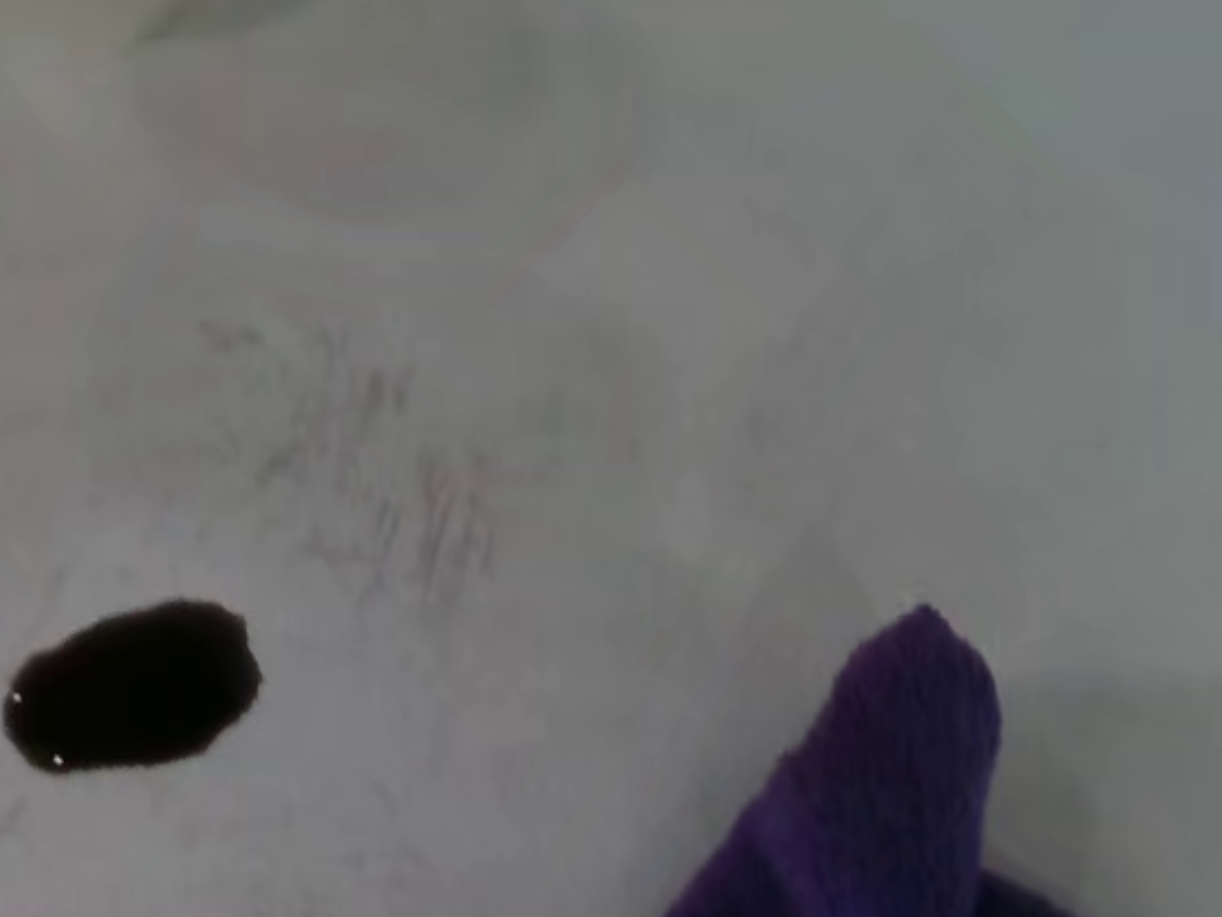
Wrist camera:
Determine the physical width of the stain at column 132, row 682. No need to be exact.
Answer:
around 27 millimetres
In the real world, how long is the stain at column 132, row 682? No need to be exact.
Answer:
around 42 millimetres
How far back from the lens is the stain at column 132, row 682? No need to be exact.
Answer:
around 237 millimetres
